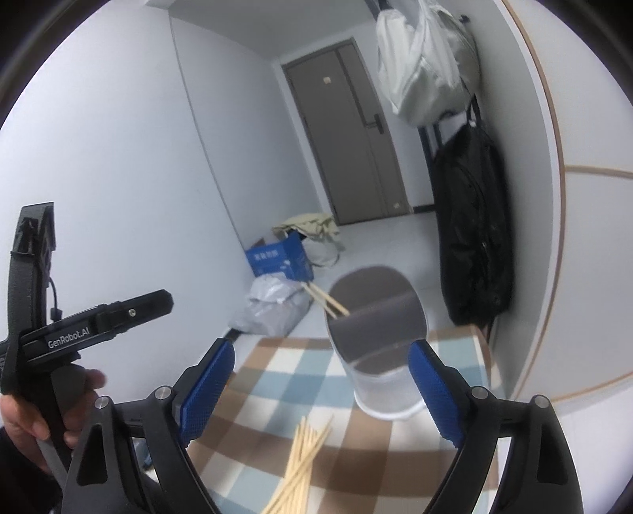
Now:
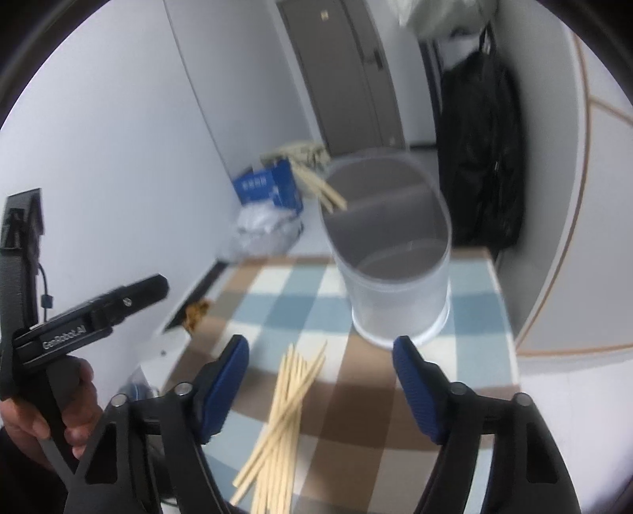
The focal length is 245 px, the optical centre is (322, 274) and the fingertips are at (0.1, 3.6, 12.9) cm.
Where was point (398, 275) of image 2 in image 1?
[388, 368]
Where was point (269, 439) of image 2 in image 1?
[285, 489]
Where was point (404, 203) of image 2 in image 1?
[393, 308]
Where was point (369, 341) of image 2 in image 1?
[368, 413]
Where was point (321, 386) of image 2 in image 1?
[328, 449]
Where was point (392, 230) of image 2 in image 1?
[384, 330]
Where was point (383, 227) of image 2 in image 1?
[377, 329]
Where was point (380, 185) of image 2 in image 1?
[374, 292]
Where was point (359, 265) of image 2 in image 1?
[357, 360]
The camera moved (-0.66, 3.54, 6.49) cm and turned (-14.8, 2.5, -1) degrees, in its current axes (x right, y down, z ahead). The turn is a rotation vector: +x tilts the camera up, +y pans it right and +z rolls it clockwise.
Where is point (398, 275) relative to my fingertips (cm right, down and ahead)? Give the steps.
Same point in image 1: (388, 368)
Lens distortion: too large to triangulate
Depth by eye ~ 19.4 cm
Right of the camera ~ 6.2 cm
Down from the camera ~ 0.1 cm
From the fingertips = (right, down, depth) - fingertips = (6.2, 0.1, 19.4) - (0.1, 3.6, 12.9) = (6.1, -3.5, 6.5) cm
Between the fingers? no
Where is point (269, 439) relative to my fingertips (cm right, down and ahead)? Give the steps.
Same point in image 1: (285, 489)
Lens distortion: too large to triangulate
Depth by eye ~ 20.1 cm
Right of the camera ~ -5.3 cm
Down from the camera ~ 16.6 cm
From the fingertips = (right, down, depth) - fingertips = (-5.3, 16.6, 20.1) - (0.1, 3.6, 12.9) = (-5.4, 13.0, 7.2) cm
Between the fingers? no
